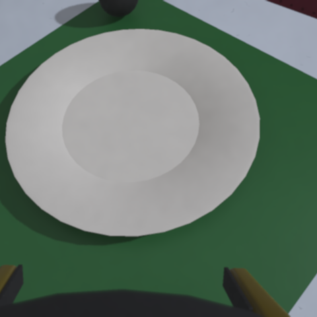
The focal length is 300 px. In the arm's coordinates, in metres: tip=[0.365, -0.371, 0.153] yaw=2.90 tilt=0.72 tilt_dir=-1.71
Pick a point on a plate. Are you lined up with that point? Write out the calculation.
Plate: at (133, 132)
Spot straight below the gripper: (136, 298)
Offset right in the image ~ -0.001 m
Offset up in the image ~ 0.122 m
Image right, in the arm's axes = (cos(yaw), sin(yaw)) = (cos(2.90), sin(2.90)) = (-0.971, 0.239)
Image up, in the arm's axes = (-sin(yaw), cos(yaw)) = (-0.239, -0.971)
Move = offset right * image right + offset up * image up = -0.001 * (-0.971, 0.239) + 0.122 * (-0.239, -0.971) = (-0.028, -0.119) m
Goal = tip + move = (0.365, -0.371) + (-0.028, -0.119) = (0.337, -0.490) m
Length of the move = sqrt((-0.028)**2 + (-0.119)**2) = 0.122 m
Lined up (within 0.02 m)? 0.122 >= 0.02, so no
